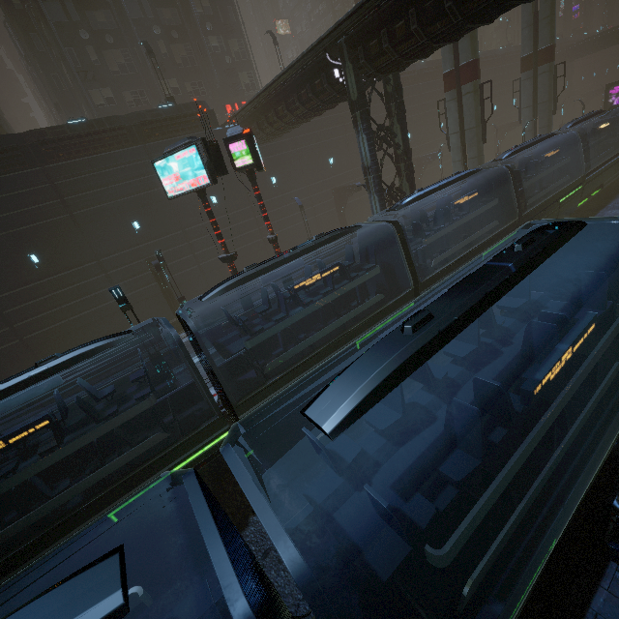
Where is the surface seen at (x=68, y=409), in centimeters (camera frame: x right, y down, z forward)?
(-653, 271, 838)

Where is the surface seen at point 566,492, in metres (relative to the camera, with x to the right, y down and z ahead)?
(3.73, 2.66, 4.49)

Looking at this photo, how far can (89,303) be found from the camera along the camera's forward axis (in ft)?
69.2

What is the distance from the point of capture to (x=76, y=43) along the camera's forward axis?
1000 inches

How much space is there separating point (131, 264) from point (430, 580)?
23.9m

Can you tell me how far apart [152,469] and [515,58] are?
2489 inches

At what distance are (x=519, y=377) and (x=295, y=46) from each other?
83336 millimetres

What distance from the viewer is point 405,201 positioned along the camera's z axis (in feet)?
41.4

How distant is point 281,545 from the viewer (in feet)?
8.11

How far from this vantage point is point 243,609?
2184 millimetres

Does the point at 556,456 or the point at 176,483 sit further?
the point at 176,483

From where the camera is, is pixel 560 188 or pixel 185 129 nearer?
pixel 560 188

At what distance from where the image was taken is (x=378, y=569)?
3.39 meters

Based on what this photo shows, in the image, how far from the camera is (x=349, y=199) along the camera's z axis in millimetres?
31625

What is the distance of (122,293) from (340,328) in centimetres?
814

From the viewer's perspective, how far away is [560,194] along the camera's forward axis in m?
18.1

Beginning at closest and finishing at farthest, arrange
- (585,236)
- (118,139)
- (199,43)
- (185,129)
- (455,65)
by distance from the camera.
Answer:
(585,236), (455,65), (118,139), (185,129), (199,43)

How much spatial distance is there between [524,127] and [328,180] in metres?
16.3

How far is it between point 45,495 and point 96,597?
8376mm

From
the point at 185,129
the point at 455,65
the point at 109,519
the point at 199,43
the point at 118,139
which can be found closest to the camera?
the point at 109,519

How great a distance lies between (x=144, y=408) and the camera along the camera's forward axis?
765cm

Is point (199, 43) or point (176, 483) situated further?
point (199, 43)

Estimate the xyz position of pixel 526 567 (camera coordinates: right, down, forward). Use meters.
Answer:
(2.74, 3.25, 3.91)
